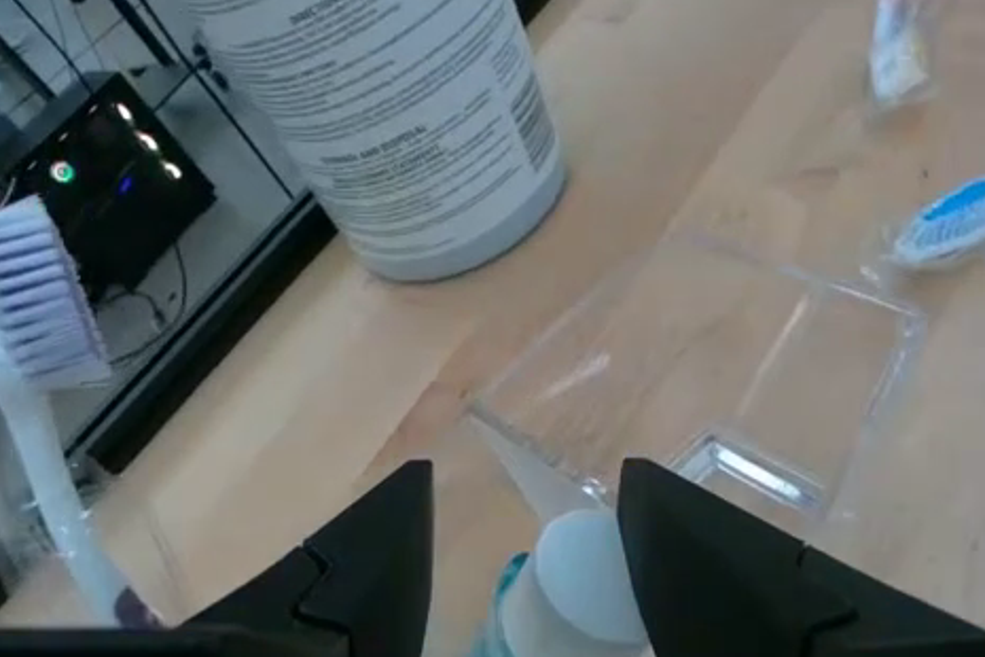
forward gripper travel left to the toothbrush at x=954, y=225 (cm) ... 11.1
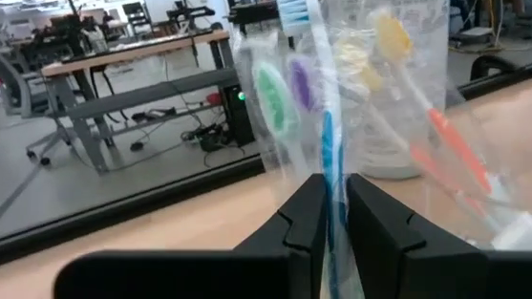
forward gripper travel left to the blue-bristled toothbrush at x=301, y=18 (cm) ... 4.3
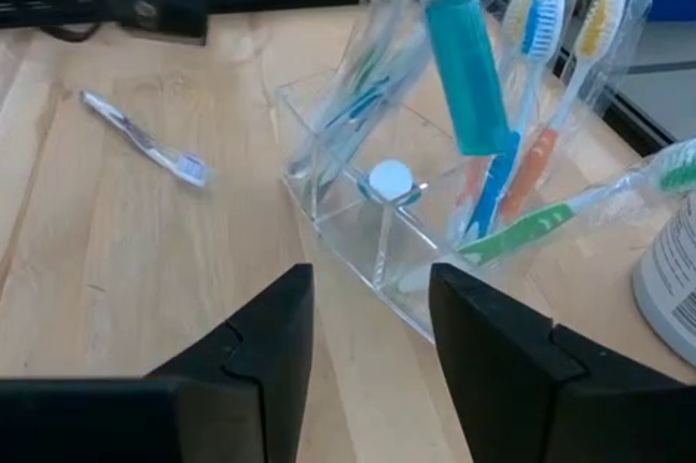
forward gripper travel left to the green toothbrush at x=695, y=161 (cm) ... 5.0
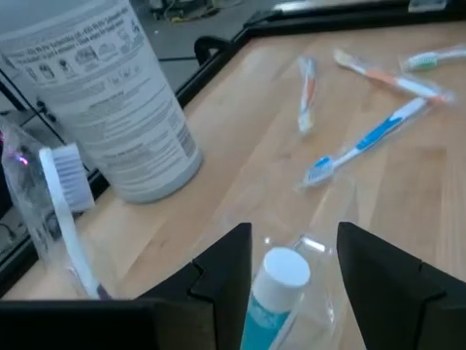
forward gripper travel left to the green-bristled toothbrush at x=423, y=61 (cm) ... 31.5
